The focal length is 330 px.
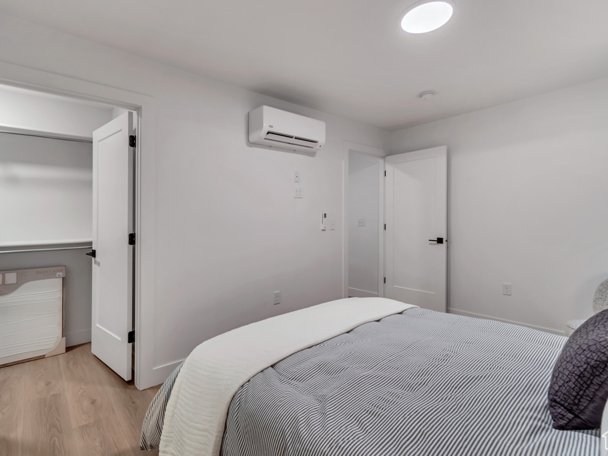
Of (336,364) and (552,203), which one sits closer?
(336,364)

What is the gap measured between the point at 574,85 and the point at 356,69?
2.01 metres

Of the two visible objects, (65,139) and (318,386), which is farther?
(65,139)

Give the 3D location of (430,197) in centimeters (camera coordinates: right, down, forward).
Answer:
(148, -35, 390)

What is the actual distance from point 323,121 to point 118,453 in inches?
128

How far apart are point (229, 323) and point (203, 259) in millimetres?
627

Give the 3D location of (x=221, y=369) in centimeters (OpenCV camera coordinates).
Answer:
(-33, 57, 130)

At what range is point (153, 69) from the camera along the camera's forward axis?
92.7 inches

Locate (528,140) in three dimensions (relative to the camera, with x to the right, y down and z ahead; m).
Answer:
(2.18, -0.85, 3.29)

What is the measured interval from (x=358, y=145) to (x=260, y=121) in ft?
5.07

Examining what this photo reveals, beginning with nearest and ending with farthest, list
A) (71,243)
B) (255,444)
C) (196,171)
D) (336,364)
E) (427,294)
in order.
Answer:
(255,444) < (336,364) < (196,171) < (71,243) < (427,294)

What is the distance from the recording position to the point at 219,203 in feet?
8.99

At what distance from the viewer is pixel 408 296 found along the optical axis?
13.4 feet

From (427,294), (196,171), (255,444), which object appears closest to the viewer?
(255,444)

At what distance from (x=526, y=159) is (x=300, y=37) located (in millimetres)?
2560

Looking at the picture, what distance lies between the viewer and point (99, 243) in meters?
2.73

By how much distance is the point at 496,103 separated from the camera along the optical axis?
135 inches

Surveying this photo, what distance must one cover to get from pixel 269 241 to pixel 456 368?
2070mm

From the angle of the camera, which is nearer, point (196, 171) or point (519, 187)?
point (196, 171)

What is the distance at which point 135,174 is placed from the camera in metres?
2.36

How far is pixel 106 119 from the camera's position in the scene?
10.8 feet

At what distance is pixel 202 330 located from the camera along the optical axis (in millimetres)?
2646

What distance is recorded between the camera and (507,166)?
11.2 ft
